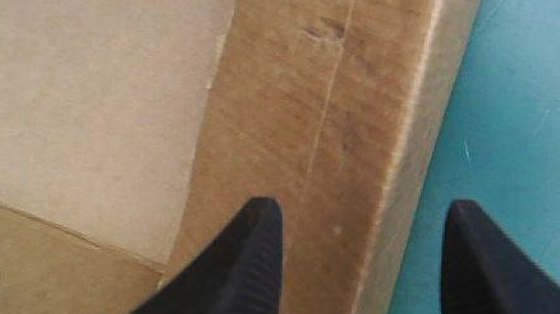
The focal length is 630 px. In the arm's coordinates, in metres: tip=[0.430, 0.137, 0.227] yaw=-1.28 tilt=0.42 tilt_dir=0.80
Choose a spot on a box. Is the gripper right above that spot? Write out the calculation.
Box: at (211, 0)
Going straight down, the gripper lands at: (389, 206)
Error right in the image ≈ -0.092 m
Error up in the image ≈ 0.064 m
Image right, in the arm's axes = (cos(yaw), sin(yaw)) = (cos(-1.28), sin(-1.28)) = (0.287, -0.958)
Image up, in the arm's axes = (-sin(yaw), cos(yaw)) = (0.958, 0.287)
Move = error right × image right + error up × image up = -0.092 × (0.287, -0.958) + 0.064 × (0.958, 0.287) = (0.035, 0.107) m
New position = tip + move = (0.430, 0.137) + (0.035, 0.107) = (0.465, 0.244) m
Distance to move = √(0.035² + 0.107²) = 0.113 m
Lined up (within 0.02 m)? 0.113 ≥ 0.02, so no
